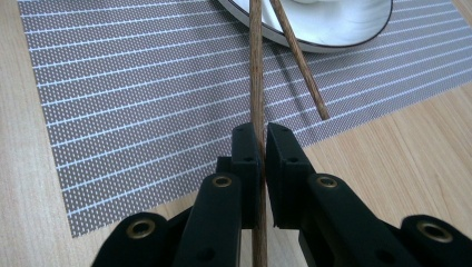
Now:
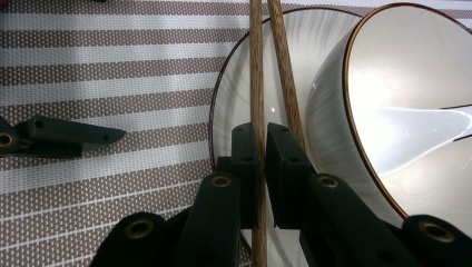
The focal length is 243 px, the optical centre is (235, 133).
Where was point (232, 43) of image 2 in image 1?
out of view
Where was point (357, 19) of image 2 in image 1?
out of view
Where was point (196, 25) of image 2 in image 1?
out of view
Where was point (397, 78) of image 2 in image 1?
out of view
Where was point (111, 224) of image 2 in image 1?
[131, 22]
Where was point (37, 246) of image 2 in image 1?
[81, 30]
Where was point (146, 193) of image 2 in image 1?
[152, 6]
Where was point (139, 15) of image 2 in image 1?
out of view
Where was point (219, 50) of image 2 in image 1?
out of view
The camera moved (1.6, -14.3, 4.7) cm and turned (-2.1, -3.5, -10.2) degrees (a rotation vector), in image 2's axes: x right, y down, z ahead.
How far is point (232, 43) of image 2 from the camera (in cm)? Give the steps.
Match in image 1: out of view, so can't triangulate
Depth by eye ≈ 17.2 cm
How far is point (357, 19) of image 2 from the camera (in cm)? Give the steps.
Match in image 1: out of view, so can't triangulate
Depth by eye ≈ 17.1 cm
